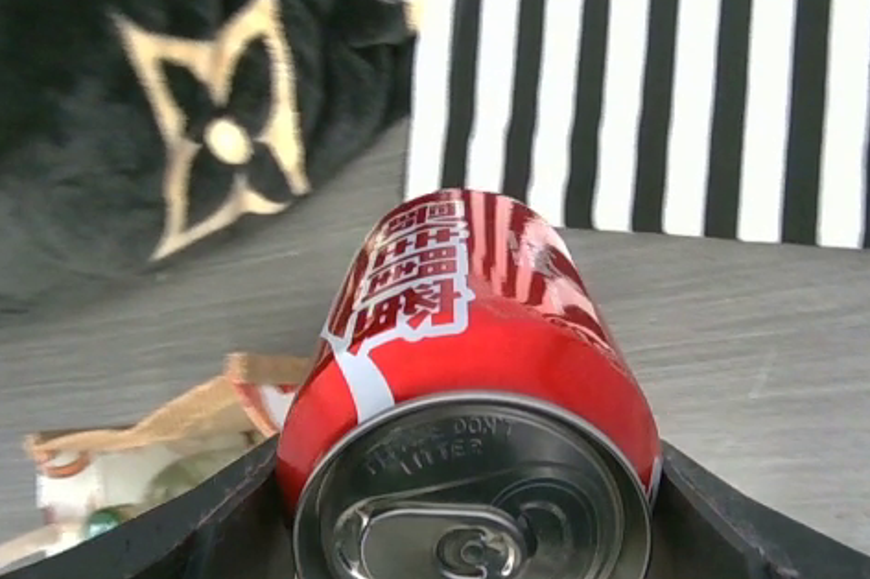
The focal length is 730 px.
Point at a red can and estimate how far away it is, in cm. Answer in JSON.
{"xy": [467, 449], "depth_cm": 10.8}
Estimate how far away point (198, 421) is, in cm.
34.0
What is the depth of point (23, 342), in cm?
56.0
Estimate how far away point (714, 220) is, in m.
0.378
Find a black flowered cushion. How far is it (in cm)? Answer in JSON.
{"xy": [128, 83], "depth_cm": 33.0}
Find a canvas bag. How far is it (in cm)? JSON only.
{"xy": [745, 78], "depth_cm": 37.5}
